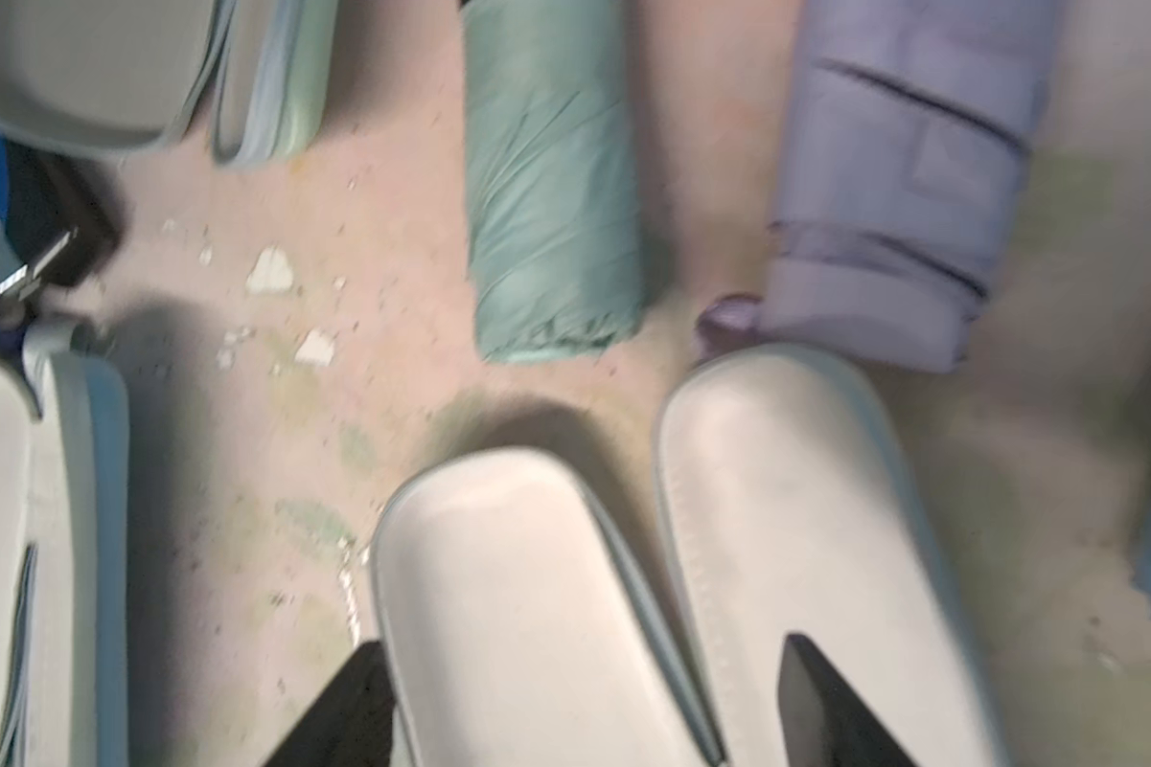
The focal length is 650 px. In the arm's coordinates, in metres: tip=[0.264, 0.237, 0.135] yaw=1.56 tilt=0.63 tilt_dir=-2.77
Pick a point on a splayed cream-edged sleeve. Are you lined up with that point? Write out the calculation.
Splayed cream-edged sleeve: pixel (637, 596)
Spot straight below the gripper: (668, 505)
Error right in the image ≈ -0.011 m
Error up in the image ≈ -0.027 m
Image right, in the arm's axes = (cos(yaw), sin(yaw)) = (cos(1.56), sin(1.56)) = (0.011, 1.000)
Image up, in the arm's axes = (-sin(yaw), cos(yaw)) = (-1.000, 0.011)
Move = error right × image right + error up × image up = -0.011 × (0.011, 1.000) + (-0.027) × (-1.000, 0.011) = (0.027, -0.011) m
Goal = tip + move = (0.264, 0.237) + (0.027, -0.011) = (0.291, 0.226) m
Distance to move = √(0.027² + (-0.011)²) = 0.029 m
Lined up (within 0.02 m)? 0.029 ≥ 0.02, so no
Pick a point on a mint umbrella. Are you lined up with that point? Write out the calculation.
Mint umbrella: pixel (550, 99)
Spot straight below the gripper: (668, 505)
Error right in the image ≈ -0.030 m
Error up in the image ≈ 0.116 m
Image right, in the arm's axes = (cos(yaw), sin(yaw)) = (cos(1.56), sin(1.56)) = (0.011, 1.000)
Image up, in the arm's axes = (-sin(yaw), cos(yaw)) = (-1.000, 0.011)
Move = error right × image right + error up × image up = -0.030 × (0.011, 1.000) + 0.116 × (-1.000, 0.011) = (-0.116, -0.029) m
Goal = tip + move = (0.264, 0.237) + (-0.116, -0.029) = (0.148, 0.208) m
Distance to move = √((-0.116)² + (-0.029)²) = 0.120 m
Lined up (within 0.02 m)? 0.120 ≥ 0.02, so no
